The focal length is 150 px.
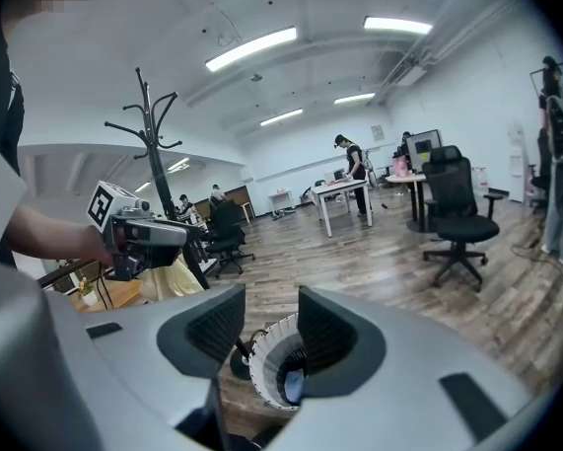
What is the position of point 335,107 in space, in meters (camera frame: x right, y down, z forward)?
(1.890, -3.945, 4.047)

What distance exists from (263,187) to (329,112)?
3.590 metres

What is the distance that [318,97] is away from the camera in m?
3.488

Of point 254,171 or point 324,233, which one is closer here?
point 324,233

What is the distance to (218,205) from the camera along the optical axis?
2482 mm

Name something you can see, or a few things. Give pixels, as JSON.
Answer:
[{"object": "basket", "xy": [266, 360]}]

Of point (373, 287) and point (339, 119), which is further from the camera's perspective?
point (339, 119)

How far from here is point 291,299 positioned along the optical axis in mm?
1323

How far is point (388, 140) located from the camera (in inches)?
164.34

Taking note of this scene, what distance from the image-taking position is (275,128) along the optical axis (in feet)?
15.281

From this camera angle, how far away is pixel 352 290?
1.201 m

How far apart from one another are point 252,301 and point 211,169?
557.4cm

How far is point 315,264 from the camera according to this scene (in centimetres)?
176.4

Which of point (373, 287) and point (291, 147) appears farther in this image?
point (291, 147)

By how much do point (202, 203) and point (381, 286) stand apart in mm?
6596

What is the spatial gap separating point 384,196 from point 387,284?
3.295 metres

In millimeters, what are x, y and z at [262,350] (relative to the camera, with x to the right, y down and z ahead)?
(-78, 583, 579)

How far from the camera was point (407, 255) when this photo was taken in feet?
4.331
